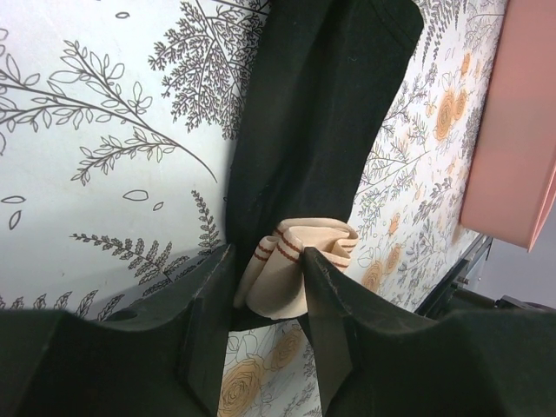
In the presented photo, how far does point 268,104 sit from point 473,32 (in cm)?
28.3

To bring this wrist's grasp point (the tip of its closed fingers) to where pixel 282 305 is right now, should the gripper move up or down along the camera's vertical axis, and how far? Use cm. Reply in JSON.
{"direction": "down", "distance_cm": 2.3}

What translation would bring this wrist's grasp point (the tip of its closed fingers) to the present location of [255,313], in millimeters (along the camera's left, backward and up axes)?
(5, -1, -27)

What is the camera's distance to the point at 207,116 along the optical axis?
126 mm

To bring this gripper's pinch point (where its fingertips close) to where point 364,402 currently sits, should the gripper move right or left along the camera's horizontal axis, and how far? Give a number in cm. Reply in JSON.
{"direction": "right", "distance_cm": 1.9}

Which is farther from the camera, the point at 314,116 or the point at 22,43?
the point at 314,116

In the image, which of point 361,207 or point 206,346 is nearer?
point 206,346

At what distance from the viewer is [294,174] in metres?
0.159

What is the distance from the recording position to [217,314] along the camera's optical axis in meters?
0.103

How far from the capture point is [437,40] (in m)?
0.258

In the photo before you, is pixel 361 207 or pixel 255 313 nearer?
pixel 255 313

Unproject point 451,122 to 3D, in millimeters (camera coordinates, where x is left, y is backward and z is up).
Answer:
(-177, -332, 88)

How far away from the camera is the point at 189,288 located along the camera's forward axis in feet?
0.305

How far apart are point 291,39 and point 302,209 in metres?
0.075

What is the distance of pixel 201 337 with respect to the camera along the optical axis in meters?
0.081

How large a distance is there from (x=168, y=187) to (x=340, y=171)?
0.097 meters

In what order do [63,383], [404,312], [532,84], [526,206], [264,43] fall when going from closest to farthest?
[63,383] < [404,312] < [264,43] < [532,84] < [526,206]

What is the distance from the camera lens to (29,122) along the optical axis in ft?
0.284

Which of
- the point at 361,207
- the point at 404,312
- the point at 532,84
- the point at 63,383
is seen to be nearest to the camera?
the point at 63,383

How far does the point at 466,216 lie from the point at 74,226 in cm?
47.5

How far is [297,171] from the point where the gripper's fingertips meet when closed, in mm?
40

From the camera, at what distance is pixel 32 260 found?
95 mm

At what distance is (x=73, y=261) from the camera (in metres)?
0.104

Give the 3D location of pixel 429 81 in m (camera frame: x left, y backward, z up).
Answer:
(-0.126, -0.268, 0.103)

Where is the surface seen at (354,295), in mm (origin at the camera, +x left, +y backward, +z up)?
(-22, -90, -22)

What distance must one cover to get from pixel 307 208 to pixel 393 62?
9.7 centimetres

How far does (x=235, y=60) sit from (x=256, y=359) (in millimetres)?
153
